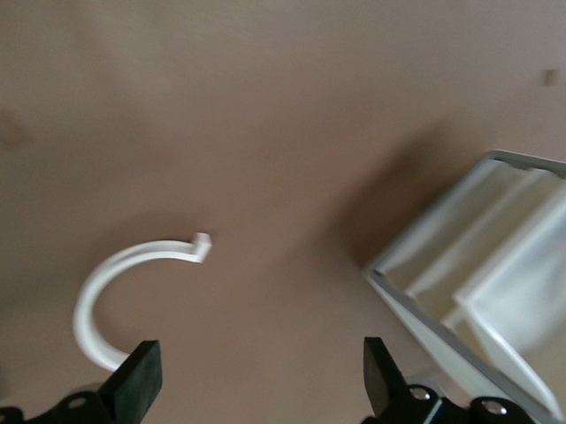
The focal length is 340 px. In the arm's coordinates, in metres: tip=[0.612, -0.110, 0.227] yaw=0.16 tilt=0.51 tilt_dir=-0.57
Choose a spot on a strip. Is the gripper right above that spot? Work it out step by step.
Strip: pixel (97, 291)
Spot straight below the gripper: (188, 192)
Gap right in the picture ~ -0.106 m
Gap up in the picture ~ -0.085 m
Picture right, in the arm's axes = (cos(yaw), sin(yaw)) = (cos(0.16), sin(0.16)) = (0.987, 0.159)
Picture up, in the arm's axes = (-sin(yaw), cos(yaw)) = (-0.159, 0.987)
Move = gap right * picture right + gap up * picture up = -0.106 * (0.987, 0.159) + (-0.085) * (-0.159, 0.987) = (-0.091, -0.101) m
New position = tip + move = (0.612, -0.110) + (-0.091, -0.101) = (0.521, -0.211) m
Distance to move = sqrt((-0.091)**2 + (-0.101)**2) = 0.136 m
Lined up (within 0.02 m)? 0.136 >= 0.02, so no
